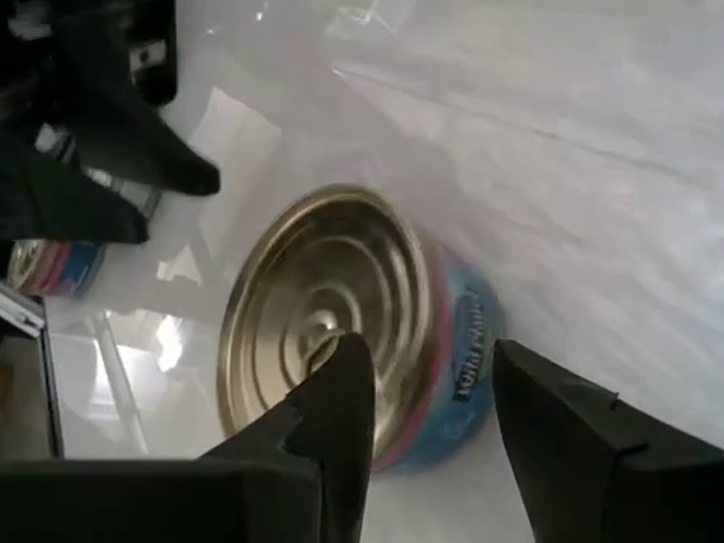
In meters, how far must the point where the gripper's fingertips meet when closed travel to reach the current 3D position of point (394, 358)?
0.02

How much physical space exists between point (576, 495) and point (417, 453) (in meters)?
0.07

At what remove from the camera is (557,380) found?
80mm

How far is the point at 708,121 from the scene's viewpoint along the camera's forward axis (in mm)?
119

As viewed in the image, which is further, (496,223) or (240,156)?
(240,156)

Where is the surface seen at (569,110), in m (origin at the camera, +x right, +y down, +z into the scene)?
(0.065, -0.050, 0.148)

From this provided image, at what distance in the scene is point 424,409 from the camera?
0.12 meters

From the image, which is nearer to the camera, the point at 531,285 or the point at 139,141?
the point at 531,285

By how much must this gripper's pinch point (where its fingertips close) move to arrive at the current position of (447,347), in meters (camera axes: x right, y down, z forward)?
(0.005, 0.000, 0.012)

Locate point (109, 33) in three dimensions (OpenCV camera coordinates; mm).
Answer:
(-96, -90, 189)

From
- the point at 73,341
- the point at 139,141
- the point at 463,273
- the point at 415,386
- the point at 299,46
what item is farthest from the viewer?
the point at 73,341

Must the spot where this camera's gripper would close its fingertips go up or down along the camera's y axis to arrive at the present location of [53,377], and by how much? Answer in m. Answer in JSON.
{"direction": "down", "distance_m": 0.069}

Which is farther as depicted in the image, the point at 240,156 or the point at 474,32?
the point at 240,156

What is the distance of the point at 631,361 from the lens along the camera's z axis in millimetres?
116

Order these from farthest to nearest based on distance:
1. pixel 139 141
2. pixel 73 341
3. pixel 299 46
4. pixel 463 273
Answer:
1. pixel 73 341
2. pixel 299 46
3. pixel 139 141
4. pixel 463 273

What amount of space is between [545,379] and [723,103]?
9.4cm

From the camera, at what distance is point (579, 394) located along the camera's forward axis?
0.244ft

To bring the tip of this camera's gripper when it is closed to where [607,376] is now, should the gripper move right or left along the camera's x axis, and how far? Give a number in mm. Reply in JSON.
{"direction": "right", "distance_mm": 46}

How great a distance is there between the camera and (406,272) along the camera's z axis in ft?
0.41

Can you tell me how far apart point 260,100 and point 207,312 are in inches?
5.20

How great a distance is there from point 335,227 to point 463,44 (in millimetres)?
99

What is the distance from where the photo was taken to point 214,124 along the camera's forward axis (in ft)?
1.10

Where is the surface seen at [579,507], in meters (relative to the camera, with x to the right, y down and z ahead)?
(0.030, 0.033, 0.065)

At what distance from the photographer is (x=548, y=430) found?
0.07m

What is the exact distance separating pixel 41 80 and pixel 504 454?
0.21 meters

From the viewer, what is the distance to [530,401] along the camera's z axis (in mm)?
81

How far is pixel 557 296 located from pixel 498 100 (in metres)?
0.08
